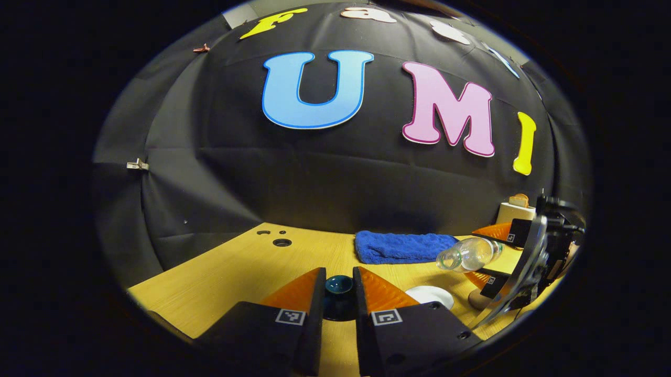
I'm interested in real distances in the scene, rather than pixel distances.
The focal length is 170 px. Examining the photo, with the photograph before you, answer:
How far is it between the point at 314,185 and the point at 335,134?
17.3 cm

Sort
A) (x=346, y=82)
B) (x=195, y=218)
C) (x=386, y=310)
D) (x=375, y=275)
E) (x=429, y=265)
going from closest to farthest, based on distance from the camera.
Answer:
1. (x=386, y=310)
2. (x=375, y=275)
3. (x=429, y=265)
4. (x=346, y=82)
5. (x=195, y=218)

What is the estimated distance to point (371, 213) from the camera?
48.6 cm

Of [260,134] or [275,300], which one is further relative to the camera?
[260,134]

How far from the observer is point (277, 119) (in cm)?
37.7

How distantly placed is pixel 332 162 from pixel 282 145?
0.490 ft

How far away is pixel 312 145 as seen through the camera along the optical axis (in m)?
0.423

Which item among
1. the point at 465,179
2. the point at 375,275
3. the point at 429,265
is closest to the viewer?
the point at 375,275

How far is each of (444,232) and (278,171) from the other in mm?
587

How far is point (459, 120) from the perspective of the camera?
0.341m

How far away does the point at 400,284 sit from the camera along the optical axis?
0.264 meters

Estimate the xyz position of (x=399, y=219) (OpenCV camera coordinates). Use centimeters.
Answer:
(19.5, 10.0, 47.5)

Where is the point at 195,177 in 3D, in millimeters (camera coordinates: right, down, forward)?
(-512, -52, 444)

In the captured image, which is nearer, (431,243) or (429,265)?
(429,265)

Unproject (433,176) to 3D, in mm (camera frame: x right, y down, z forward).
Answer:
(277, -46, 412)

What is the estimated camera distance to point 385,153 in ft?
1.350

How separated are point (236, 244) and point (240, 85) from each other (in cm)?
54.9

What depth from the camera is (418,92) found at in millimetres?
338

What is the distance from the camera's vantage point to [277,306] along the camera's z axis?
7.2 centimetres

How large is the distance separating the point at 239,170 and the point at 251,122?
0.180 metres

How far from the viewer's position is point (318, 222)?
21.19 inches

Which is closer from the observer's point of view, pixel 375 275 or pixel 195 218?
pixel 375 275

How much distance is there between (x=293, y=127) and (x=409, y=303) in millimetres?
432
